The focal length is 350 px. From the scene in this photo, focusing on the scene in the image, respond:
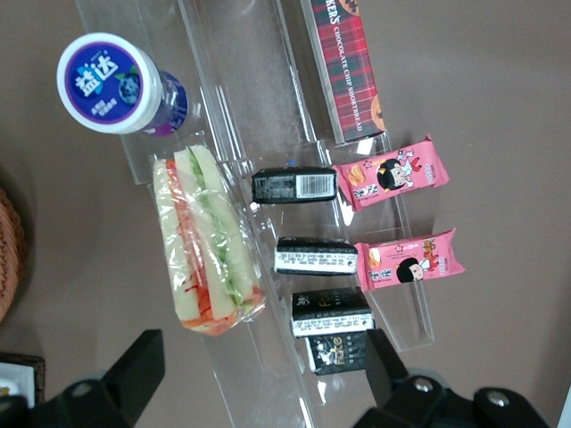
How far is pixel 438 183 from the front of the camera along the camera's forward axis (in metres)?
0.377

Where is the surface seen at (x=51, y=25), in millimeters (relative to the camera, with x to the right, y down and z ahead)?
(-279, -222, 400)

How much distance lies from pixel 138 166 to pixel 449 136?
361 mm

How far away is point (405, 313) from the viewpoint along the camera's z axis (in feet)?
1.516

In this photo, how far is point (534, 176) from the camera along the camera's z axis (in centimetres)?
43.8

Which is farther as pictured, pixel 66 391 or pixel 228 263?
pixel 228 263

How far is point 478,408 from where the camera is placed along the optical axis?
90mm

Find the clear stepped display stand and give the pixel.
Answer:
[253, 98]

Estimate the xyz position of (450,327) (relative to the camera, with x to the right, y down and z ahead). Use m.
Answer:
(0.220, 0.155, 0.468)

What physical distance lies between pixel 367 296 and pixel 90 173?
1.270 feet

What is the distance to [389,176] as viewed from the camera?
14.42 inches

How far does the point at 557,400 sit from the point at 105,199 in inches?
26.79

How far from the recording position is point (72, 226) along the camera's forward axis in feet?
1.434

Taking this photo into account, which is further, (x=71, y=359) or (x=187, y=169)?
(x=71, y=359)

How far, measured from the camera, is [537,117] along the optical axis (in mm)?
426

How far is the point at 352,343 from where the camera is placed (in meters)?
0.339

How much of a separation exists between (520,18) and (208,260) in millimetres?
465

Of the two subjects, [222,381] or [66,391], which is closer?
[66,391]

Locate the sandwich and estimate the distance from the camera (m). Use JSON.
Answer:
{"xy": [207, 241], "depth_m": 0.216}
